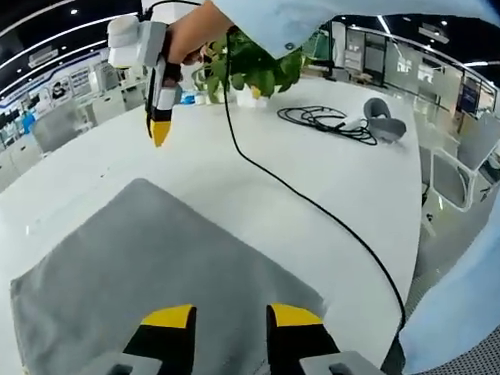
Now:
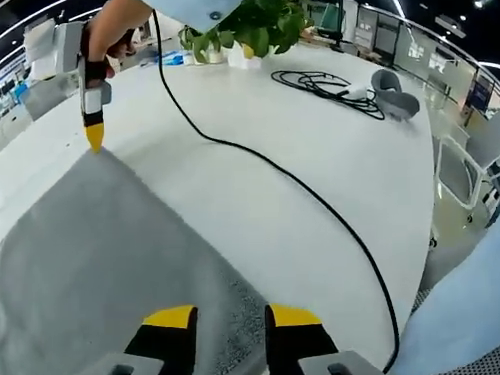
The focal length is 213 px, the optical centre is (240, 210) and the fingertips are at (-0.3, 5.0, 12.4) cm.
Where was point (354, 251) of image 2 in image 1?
[366, 258]
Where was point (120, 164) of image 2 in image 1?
[164, 192]
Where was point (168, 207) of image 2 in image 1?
[215, 225]
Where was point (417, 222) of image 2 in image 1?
[410, 230]
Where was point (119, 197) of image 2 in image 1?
[170, 219]
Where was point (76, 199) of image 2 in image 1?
[125, 222]
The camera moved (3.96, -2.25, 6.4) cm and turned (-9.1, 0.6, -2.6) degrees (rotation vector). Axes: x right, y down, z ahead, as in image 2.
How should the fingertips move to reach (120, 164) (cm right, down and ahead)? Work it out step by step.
Same point in image 1: (164, 192)
Lens distortion: too large to triangulate
Depth by eye ≈ 26.3 cm
Right of the camera ≈ -17.0 cm
Down from the camera ≈ -6.5 cm
From the fingertips = (right, down, depth) - fingertips = (-17.0, -6.5, 26.3) - (-0.3, 5.0, 12.4) = (-16.7, -11.5, 13.9) cm
Between the fingers? no
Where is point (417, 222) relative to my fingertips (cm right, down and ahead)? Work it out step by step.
Same point in image 1: (410, 230)
Lens distortion: too large to triangulate
Depth by eye ≈ 19.9 cm
Right of the camera ≈ 22.6 cm
Down from the camera ≈ 1.5 cm
From the fingertips = (right, down, depth) - fingertips = (22.6, 1.5, 19.9) - (-0.3, 5.0, 12.4) = (22.9, -3.5, 7.5) cm
Between the fingers? no
